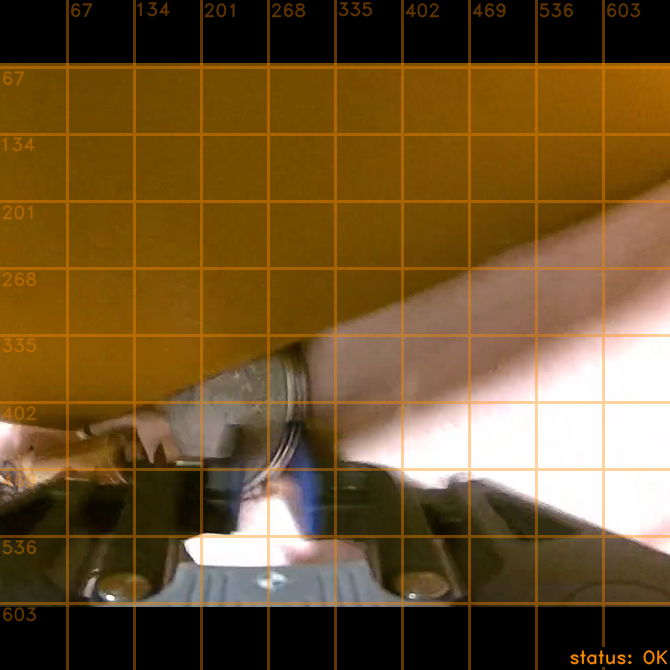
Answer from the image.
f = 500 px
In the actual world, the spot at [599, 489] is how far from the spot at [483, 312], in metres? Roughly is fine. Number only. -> 0.05
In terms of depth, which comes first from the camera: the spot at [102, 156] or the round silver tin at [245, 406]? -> spot at [102, 156]
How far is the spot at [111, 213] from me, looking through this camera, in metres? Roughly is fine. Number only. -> 0.09
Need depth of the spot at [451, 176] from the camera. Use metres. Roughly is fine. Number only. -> 0.09
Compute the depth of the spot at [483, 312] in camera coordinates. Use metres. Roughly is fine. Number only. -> 0.12
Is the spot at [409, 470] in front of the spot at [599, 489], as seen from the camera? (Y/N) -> N
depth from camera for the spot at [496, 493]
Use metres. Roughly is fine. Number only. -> 0.09
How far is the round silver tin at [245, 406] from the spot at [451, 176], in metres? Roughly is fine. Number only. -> 0.10
